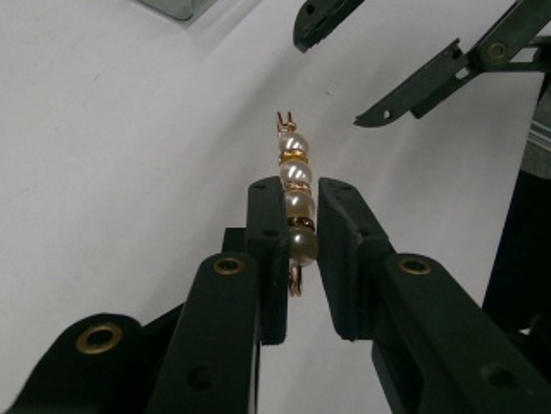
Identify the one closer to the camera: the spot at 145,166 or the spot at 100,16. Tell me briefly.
The spot at 145,166 is closest.
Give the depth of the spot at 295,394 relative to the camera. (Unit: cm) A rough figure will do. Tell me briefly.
I'd estimate 16 centimetres.
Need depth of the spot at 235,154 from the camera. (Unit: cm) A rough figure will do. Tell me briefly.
Around 21 centimetres.
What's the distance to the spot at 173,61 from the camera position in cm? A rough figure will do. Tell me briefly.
It's roughly 23 centimetres from the lens.
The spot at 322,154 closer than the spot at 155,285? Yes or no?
No.
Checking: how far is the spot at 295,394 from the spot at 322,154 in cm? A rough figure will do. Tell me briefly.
That's roughly 12 centimetres.
